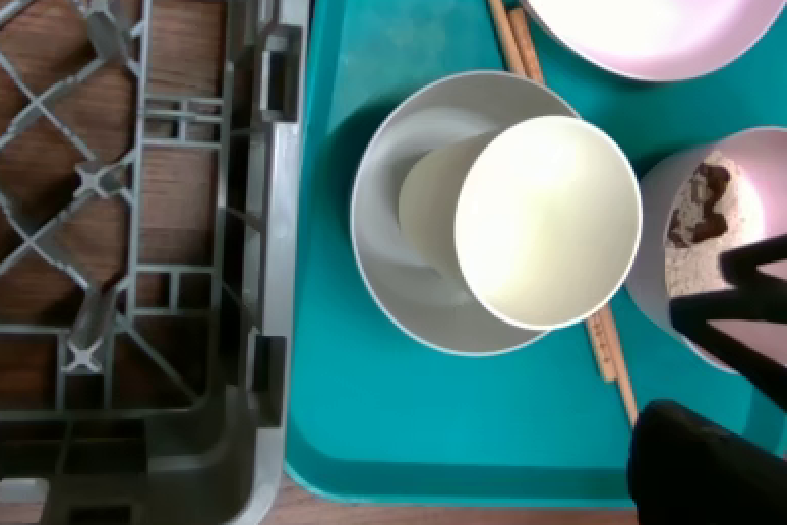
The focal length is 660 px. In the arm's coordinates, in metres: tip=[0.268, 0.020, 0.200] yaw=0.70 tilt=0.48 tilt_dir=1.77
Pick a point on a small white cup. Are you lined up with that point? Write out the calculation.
Small white cup: at (546, 220)
Going straight down, the gripper lands at: (202, 252)
Offset right in the image ≈ 0.117 m
Offset up in the image ≈ 0.018 m
Image right, in the arm's axes = (cos(yaw), sin(yaw)) = (cos(0.70), sin(0.70)) = (0.765, 0.644)
Image up, in the arm's axes = (-sin(yaw), cos(yaw)) = (-0.644, 0.765)
Move = offset right × image right + offset up × image up = 0.117 × (0.765, 0.644) + 0.018 × (-0.644, 0.765) = (0.078, 0.089) m
New position = tip + move = (0.268, 0.020) + (0.078, 0.089) = (0.346, 0.109) m
Distance to move = √(0.078² + 0.089²) = 0.118 m
Lined up (within 0.02 m)? 0.118 ≥ 0.02, so no
